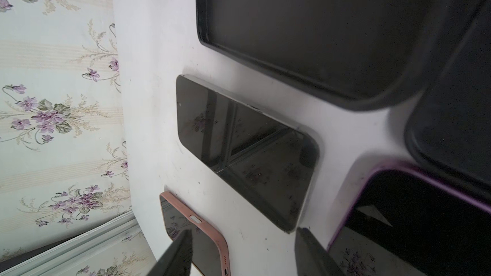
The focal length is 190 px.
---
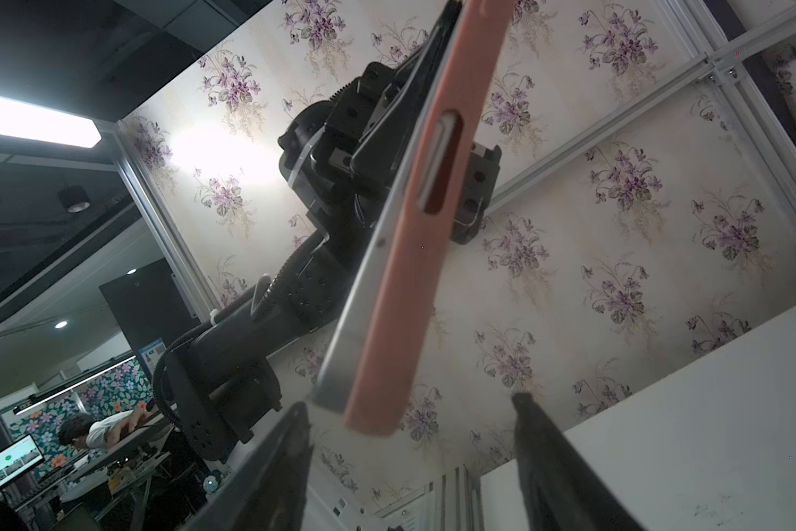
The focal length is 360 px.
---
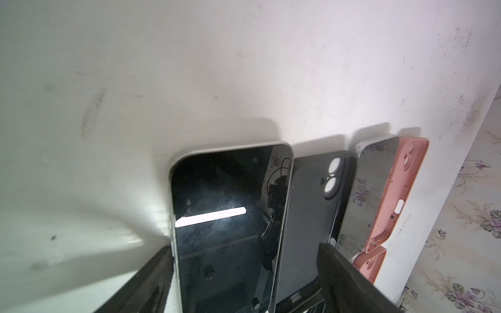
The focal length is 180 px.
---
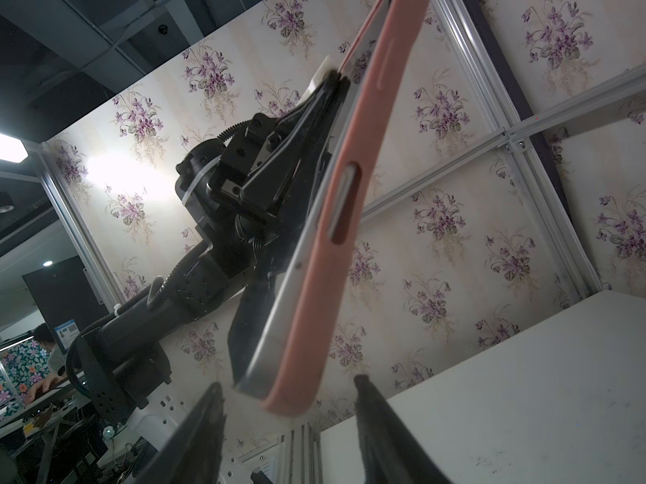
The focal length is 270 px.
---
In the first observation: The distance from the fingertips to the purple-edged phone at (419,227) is 7 centimetres.
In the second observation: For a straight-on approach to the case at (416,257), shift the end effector 0 centimetres right and 5 centimetres up.
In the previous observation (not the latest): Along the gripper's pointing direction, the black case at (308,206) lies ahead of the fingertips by 5 centimetres.
